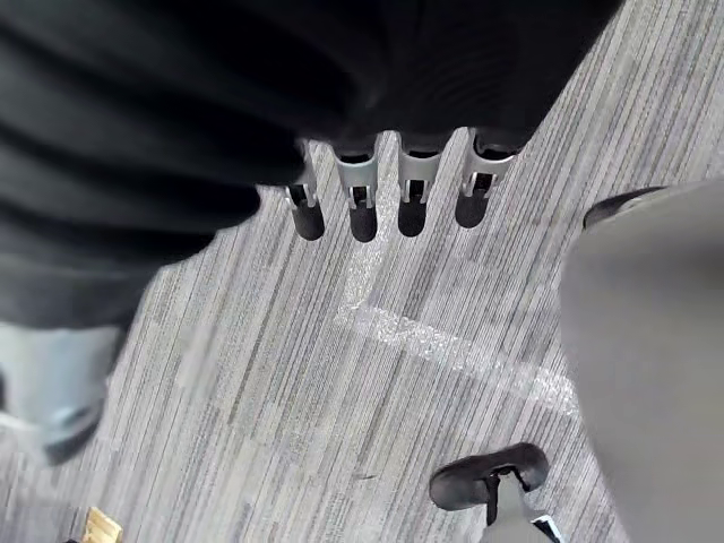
depth of pixel (468, 362)	549 mm
depth at pixel (636, 118)	463 mm
pixel (516, 162) observed depth	511 mm
pixel (473, 155) vs pixel (432, 318) closest	Pixel (473, 155)
nearest to cam (pixel (572, 429)|pixel (639, 484))	Pixel (639, 484)
